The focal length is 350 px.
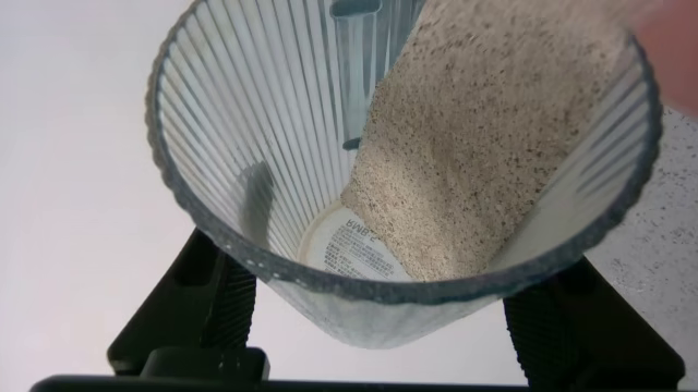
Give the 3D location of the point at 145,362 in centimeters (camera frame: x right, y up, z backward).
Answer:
(-3.6, -3.1, -6.4)

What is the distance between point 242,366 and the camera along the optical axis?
0.196ft

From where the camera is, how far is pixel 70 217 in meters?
0.39

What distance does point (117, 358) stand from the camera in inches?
2.52

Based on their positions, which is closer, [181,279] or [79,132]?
[181,279]

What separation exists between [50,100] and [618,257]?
555 mm

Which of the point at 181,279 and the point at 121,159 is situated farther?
the point at 121,159

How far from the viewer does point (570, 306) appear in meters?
0.07

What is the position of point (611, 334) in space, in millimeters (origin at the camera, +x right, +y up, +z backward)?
(53, -28, -68)

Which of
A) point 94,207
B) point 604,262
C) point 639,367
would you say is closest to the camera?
point 639,367

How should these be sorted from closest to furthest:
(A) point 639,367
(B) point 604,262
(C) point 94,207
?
1. (A) point 639,367
2. (B) point 604,262
3. (C) point 94,207

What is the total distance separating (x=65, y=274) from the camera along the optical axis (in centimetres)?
41.8

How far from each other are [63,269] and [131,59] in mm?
265

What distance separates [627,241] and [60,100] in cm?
53.3

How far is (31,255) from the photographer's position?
406 mm

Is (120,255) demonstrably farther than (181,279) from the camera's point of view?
Yes

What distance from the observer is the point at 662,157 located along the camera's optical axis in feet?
0.67

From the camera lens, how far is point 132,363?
64 millimetres

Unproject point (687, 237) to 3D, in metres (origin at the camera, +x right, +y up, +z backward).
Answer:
(0.218, -0.027, -0.220)

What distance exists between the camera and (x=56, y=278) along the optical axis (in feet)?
1.37

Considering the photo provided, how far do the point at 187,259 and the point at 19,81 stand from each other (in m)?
0.41

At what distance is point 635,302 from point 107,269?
55.8cm
